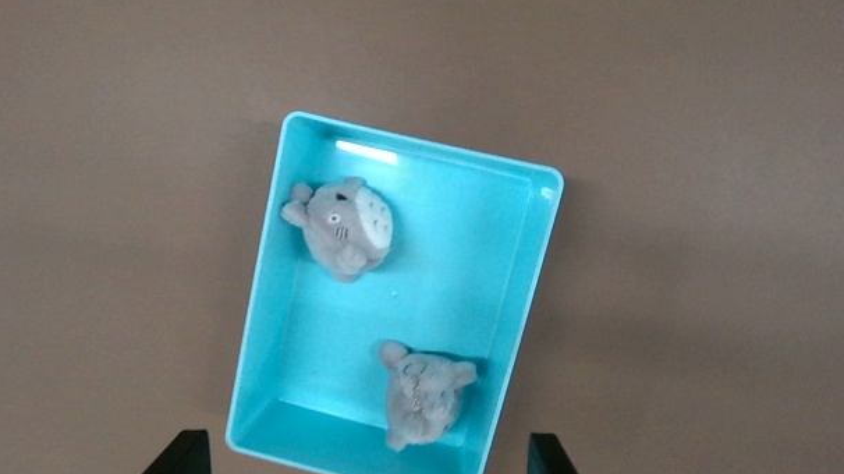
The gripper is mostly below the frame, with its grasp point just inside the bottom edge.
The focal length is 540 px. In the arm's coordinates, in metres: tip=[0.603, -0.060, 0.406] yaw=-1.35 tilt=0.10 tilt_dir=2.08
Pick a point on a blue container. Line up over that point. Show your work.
Blue container: at (451, 289)
Where the gripper would land: (432, 272)
Gap right in the image ~ 0.021 m
Gap up in the image ~ -0.018 m
Image right, in the arm's axes = (cos(yaw), sin(yaw)) = (cos(-1.35), sin(-1.35)) = (0.219, -0.976)
Image up, in the arm's axes = (-sin(yaw), cos(yaw)) = (0.976, 0.219)
Move = gap right * image right + gap up * image up = 0.021 * (0.219, -0.976) + (-0.018) * (0.976, 0.219) = (-0.013, -0.024) m
New position = tip + move = (0.603, -0.060) + (-0.013, -0.024) = (0.590, -0.084) m
Length of the move = sqrt((-0.013)**2 + (-0.024)**2) = 0.027 m
Lined up already (within 0.02 m)? 0.027 >= 0.02, so no
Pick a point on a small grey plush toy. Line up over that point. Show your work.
Small grey plush toy: at (344, 219)
Where the gripper would land: (432, 272)
Gap right in the image ~ -0.075 m
Gap up in the image ~ 0.060 m
Image right, in the arm's axes = (cos(yaw), sin(yaw)) = (cos(-1.35), sin(-1.35)) = (0.219, -0.976)
Image up, in the arm's axes = (-sin(yaw), cos(yaw)) = (0.976, 0.219)
Move = gap right * image right + gap up * image up = -0.075 * (0.219, -0.976) + 0.060 * (0.976, 0.219) = (0.042, 0.086) m
New position = tip + move = (0.603, -0.060) + (0.042, 0.086) = (0.645, 0.026) m
Length of the move = sqrt(0.042**2 + 0.086**2) = 0.096 m
Lined up already (within 0.02 m)? 0.096 >= 0.02, so no
